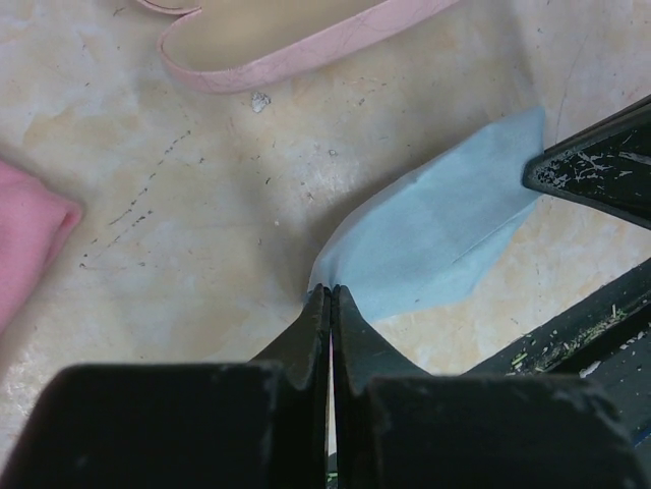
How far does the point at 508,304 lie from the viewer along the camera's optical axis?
0.220 meters

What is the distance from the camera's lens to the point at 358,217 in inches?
6.35

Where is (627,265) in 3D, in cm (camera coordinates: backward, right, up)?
(-24.9, 18.8, -1.3)

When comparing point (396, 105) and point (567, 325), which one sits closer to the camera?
point (396, 105)

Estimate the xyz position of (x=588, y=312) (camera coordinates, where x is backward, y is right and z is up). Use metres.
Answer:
(-0.263, 0.173, -0.045)

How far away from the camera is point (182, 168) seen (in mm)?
162

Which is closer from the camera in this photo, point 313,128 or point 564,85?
point 313,128

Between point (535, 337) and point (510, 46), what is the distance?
0.567 feet

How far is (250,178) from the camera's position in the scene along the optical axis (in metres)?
0.171

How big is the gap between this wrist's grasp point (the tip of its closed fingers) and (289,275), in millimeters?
36

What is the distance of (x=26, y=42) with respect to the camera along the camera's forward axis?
0.143 metres

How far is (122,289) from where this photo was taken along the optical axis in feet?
0.515

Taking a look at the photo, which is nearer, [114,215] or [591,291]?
[114,215]

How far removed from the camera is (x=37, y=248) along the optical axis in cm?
12.9

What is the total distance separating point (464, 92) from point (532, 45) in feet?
0.178

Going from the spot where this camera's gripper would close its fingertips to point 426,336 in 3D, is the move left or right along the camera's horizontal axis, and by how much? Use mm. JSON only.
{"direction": "right", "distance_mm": 48}

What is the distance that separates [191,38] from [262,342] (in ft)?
0.420

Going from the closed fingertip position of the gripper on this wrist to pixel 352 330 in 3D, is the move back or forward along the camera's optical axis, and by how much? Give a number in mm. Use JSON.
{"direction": "back", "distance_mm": 49}

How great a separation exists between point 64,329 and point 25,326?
0.013 metres

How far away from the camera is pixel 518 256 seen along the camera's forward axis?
22.0cm

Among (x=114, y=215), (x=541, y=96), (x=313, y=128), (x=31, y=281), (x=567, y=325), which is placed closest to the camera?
(x=31, y=281)

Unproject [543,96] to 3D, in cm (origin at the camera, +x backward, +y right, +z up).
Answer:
(-22.1, 12.0, 8.4)

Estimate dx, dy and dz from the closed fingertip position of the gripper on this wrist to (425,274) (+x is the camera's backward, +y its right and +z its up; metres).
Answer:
(-0.023, 0.040, 0.006)

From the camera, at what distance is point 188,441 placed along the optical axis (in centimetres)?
3.0

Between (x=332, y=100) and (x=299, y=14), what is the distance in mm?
38

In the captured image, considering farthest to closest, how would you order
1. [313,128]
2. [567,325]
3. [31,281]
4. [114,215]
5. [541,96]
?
[567,325] → [541,96] → [313,128] → [114,215] → [31,281]

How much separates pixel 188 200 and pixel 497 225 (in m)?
0.135
